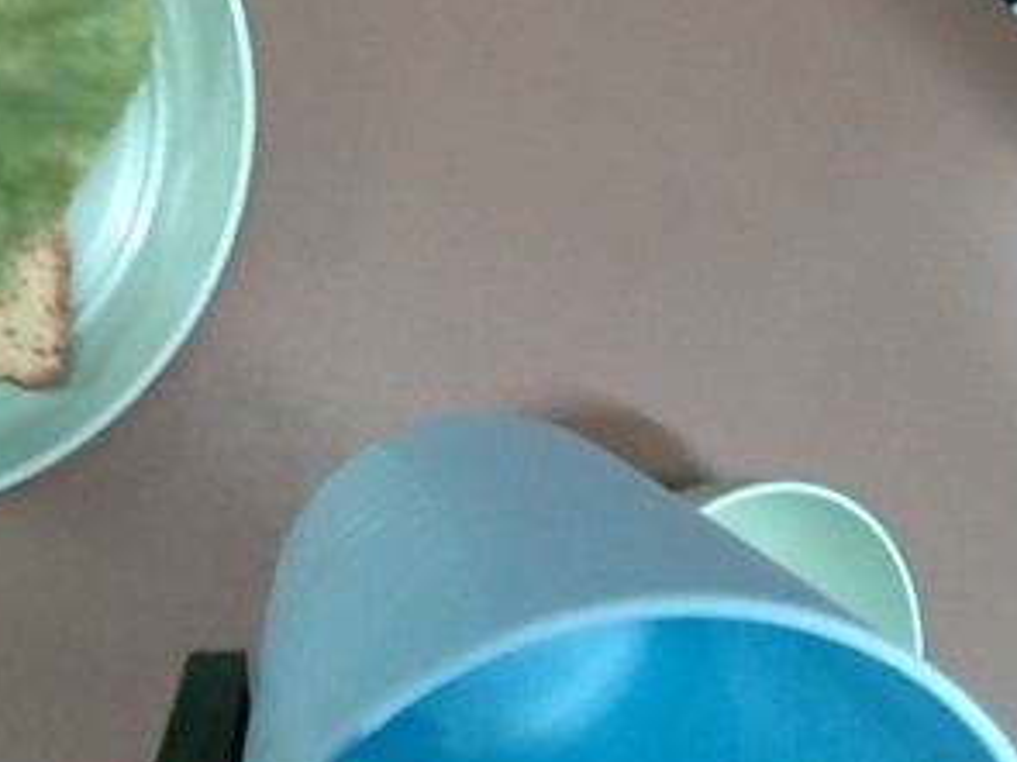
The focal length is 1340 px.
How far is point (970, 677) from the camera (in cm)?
52.5
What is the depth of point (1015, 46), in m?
0.50
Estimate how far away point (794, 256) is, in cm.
46.6
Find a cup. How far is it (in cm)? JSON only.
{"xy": [511, 639], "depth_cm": 11.6}
